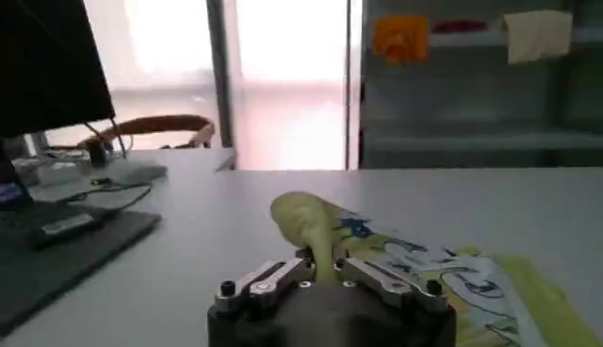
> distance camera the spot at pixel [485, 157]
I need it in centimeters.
148.2
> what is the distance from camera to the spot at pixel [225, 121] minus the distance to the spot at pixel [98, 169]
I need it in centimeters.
109.5
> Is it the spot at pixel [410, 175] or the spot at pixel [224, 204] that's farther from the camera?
spot at pixel [410, 175]
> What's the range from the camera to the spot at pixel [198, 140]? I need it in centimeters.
138.0
